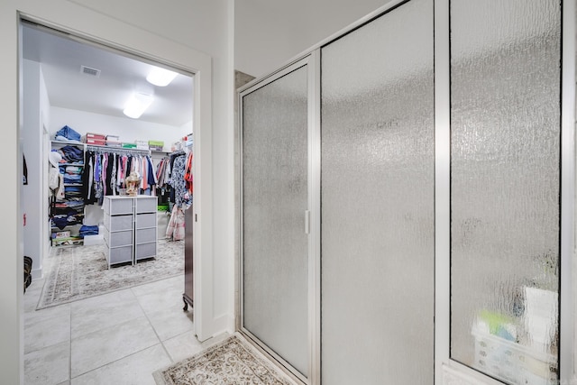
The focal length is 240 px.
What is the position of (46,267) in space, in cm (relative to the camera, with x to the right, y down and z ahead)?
(-345, 107, 341)

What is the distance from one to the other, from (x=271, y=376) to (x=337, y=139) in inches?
58.6

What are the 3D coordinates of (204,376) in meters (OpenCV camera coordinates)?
(-0.52, 1.14, 1.49)

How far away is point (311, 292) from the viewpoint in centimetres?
134

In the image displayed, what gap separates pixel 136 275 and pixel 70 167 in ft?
9.81

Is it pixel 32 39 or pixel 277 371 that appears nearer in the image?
pixel 277 371

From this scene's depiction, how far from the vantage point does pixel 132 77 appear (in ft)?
10.6

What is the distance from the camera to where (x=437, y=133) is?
2.91 feet

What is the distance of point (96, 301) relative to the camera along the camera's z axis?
8.09ft

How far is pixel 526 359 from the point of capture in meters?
0.74

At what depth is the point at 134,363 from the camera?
1.61 meters

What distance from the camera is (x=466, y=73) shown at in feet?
2.73

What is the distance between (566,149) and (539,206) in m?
0.17

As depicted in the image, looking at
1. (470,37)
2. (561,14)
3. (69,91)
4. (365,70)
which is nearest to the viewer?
(561,14)

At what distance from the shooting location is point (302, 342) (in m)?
1.42

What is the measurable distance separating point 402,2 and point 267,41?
1.39m

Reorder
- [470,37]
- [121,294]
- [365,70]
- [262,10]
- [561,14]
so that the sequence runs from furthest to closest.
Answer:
[121,294] → [262,10] → [365,70] → [470,37] → [561,14]

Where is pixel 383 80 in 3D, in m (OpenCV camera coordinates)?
(0.41, -0.49, 1.04)

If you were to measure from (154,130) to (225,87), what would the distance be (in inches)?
179

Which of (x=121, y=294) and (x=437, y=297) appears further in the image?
(x=121, y=294)

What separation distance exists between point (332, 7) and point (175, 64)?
5.45ft

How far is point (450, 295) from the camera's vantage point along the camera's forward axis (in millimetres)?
867

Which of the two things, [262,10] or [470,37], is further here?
[262,10]
